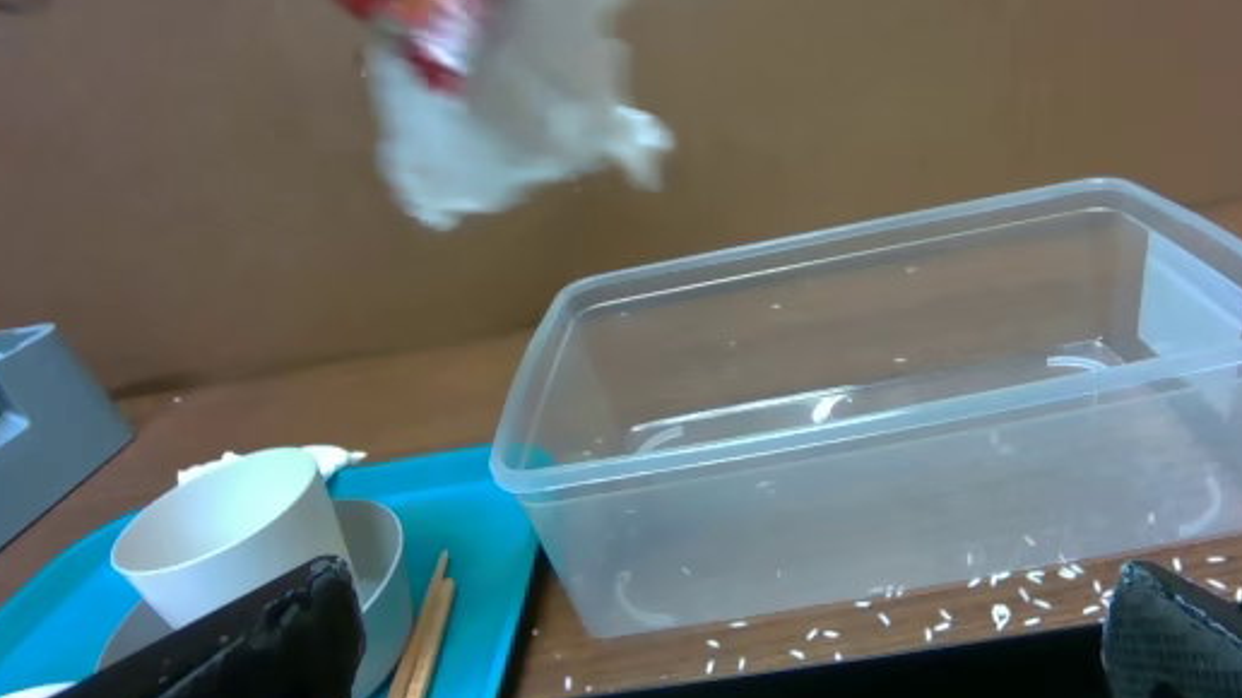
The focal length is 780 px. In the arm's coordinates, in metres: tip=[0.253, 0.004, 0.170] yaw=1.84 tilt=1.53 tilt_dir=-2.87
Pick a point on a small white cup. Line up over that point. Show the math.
Small white cup: pixel (268, 501)
Where the gripper would land: below the picture
Error right in the picture: about -0.222 m
Error up in the picture: about 0.190 m
Picture right, in the arm's axes = (cos(yaw), sin(yaw)) = (cos(1.84), sin(1.84)) = (-0.266, 0.964)
Picture up, in the arm's axes = (-sin(yaw), cos(yaw)) = (-0.964, -0.266)
Move = error right * picture right + error up * picture up = -0.222 * (-0.266, 0.964) + 0.190 * (-0.964, -0.266) = (-0.124, -0.265) m
Goal = tip + move = (0.253, 0.004) + (-0.124, -0.265) = (0.129, -0.261) m
Length of the move = sqrt((-0.124)^2 + (-0.265)^2) = 0.293 m
Already lined up (within 0.02 m)? 0.293 >= 0.02, so no
